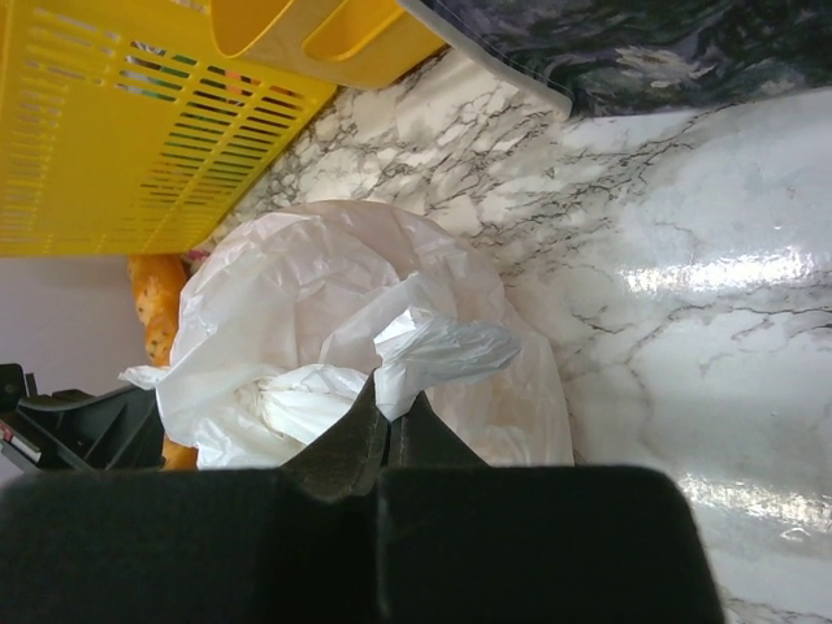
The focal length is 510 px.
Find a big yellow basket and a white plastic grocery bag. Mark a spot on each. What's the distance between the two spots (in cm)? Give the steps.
Big yellow basket: at (118, 117), depth ~ 38.2 cm
White plastic grocery bag: at (300, 287), depth ~ 22.1 cm
Offset across the image ~ 22.4 cm
Depth offset = 38.2 - 22.1 = 16.1 cm
Total distance = sqrt(offset across the image**2 + depth offset**2) = sqrt(22.4**2 + 16.1**2) = 27.6 cm
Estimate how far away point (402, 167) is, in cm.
36.9
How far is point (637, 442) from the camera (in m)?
0.239
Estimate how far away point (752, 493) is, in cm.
20.4
